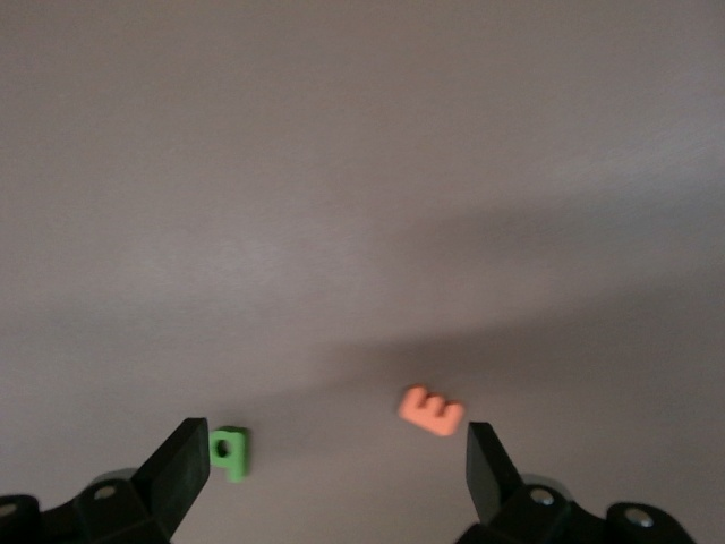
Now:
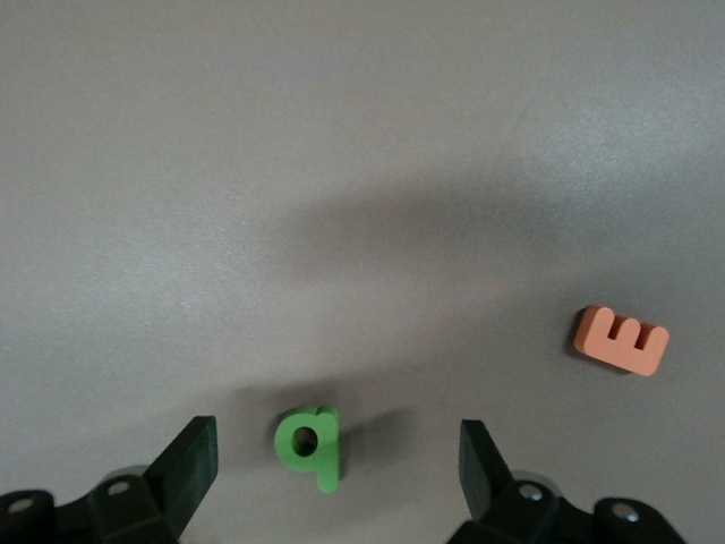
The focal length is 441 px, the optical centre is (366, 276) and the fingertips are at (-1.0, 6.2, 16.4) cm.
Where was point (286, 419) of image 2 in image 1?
[213, 433]
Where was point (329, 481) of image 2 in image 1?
[236, 475]
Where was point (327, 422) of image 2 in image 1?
[239, 438]
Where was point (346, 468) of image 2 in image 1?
[251, 468]
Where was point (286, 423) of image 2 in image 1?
[212, 434]
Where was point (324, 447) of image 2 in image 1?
[236, 453]
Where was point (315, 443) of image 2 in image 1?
[232, 450]
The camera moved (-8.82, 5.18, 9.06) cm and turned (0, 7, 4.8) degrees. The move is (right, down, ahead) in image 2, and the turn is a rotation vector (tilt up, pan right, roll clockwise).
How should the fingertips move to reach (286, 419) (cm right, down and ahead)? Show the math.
Same point in image 1: (213, 433)
Lens distortion: small
Corrected for the turn = (213, 433) rotated by (0, -7, -4.8) degrees = (164, 456)
Parallax in x = 164 - 286 = -122 px
Pixels from centre = 164 - 366 = -202 px
Depth = (focal length · move right - pixels from centre · move ahead) / parallax = (441 · (-8.82) - (-202) · 9.06) / (-122) = (-3889.62 - (-1830.12)) / (-122) = -2059.5 / (-122) = 16.9 cm
Right of the camera = (x - centre x) · depth / focal length = (286 - 366) · 16.9 / 441 = -3.1 cm
Down from the camera = (y - centre y) · depth / focal length = (419 - 276) · 16.9 / 441 = 5.5 cm
Offset = (right, down, depth) - fingertips = (-3.1, 5.5, 16.9) - (-1.0, 6.2, 16.4) = (-2.1, -0.7, 0.5) cm
If I closed now, would that point be between the fingertips? maybe
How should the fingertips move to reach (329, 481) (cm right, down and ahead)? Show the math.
Same point in image 1: (236, 475)
Lens distortion: small
Corrected for the turn = (236, 475) rotated by (0, -7, -4.8) degrees = (193, 496)
Parallax in x = 193 - 329 = -136 px
Pixels from centre = 193 - 366 = -173 px
Depth = (focal length · move right - pixels from centre · move ahead) / parallax = (441 · (-8.82) - (-173) · 9.06) / (-136) = (-3889.62 - (-1567.38)) / (-136) = -2322.24 / (-136) = 17.1 cm
Right of the camera = (x - centre x) · depth / focal length = (329 - 366) · 17.1 / 441 = -1.4 cm
Down from the camera = (y - centre y) · depth / focal length = (481 - 276) · 17.1 / 441 = 7.9 cm
Offset = (right, down, depth) - fingertips = (-1.4, 7.9, 17.1) - (-1.0, 6.2, 16.4) = (-0.4, 1.7, 0.7) cm
If I closed now, would that point be between the fingertips? no
